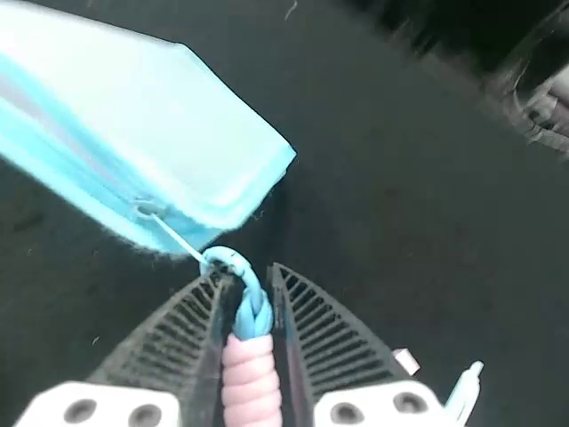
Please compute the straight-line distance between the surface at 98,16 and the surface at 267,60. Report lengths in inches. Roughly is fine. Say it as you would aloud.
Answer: Six inches
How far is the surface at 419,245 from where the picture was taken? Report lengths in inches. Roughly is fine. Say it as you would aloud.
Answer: Thirteen inches
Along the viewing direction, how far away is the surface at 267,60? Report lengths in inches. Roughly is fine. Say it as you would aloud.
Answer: Fifteen inches
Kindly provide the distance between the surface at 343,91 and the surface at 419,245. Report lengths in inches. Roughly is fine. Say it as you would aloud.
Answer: Six inches
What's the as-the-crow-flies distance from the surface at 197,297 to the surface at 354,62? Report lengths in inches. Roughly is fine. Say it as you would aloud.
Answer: Fourteen inches
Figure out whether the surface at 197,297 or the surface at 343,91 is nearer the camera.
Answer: The surface at 197,297
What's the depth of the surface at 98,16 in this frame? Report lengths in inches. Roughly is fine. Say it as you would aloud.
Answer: Fourteen inches
